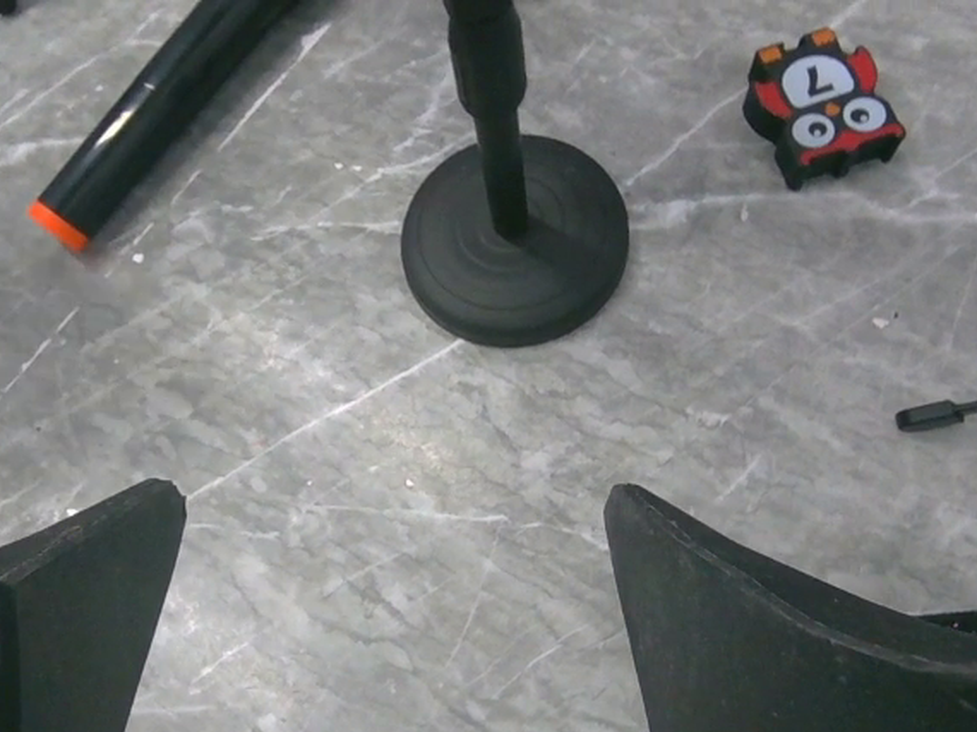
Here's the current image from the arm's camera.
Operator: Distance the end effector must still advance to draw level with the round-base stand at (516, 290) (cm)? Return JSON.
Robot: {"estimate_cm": 18.2}
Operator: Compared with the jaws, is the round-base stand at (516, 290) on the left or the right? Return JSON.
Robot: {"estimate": "right"}
